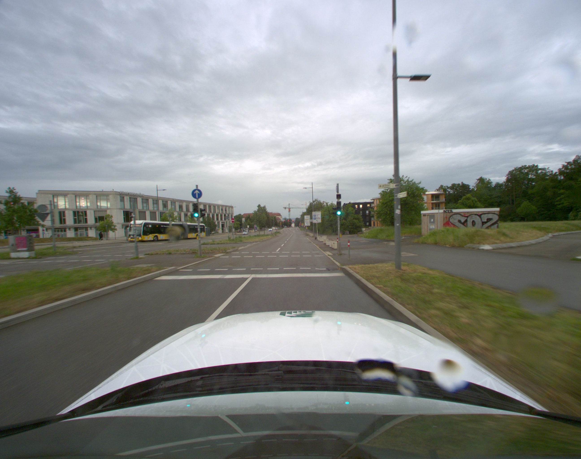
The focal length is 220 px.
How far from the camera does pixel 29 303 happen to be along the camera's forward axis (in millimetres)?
4223

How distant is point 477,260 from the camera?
27.4ft

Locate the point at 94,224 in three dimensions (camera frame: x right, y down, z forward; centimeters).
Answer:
(-5272, -87, 5732)

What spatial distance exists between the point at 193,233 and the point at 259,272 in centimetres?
4300

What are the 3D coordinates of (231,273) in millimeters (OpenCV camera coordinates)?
(-2260, 1619, 7788)

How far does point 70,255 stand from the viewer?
15.7 metres

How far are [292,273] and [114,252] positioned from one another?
56.5ft

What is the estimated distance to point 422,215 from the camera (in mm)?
22284

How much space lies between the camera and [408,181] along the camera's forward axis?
85.1 ft

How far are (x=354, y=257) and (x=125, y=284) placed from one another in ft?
30.6

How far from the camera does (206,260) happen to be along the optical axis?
11221 mm

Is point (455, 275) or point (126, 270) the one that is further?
point (126, 270)

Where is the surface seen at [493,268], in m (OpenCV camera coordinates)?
(6.34, 1.27, 6.93)

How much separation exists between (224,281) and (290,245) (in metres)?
14.8

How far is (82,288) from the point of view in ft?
17.5

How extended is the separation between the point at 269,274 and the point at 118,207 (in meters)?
71.0

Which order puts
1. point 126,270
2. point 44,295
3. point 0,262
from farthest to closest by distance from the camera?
1. point 0,262
2. point 126,270
3. point 44,295

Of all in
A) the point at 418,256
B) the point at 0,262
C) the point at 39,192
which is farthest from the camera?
the point at 39,192

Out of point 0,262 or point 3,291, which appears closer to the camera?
point 3,291

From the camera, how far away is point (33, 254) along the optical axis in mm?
14619

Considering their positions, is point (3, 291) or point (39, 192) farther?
point (39, 192)

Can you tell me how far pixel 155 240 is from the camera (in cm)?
3571

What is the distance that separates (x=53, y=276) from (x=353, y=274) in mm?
9702
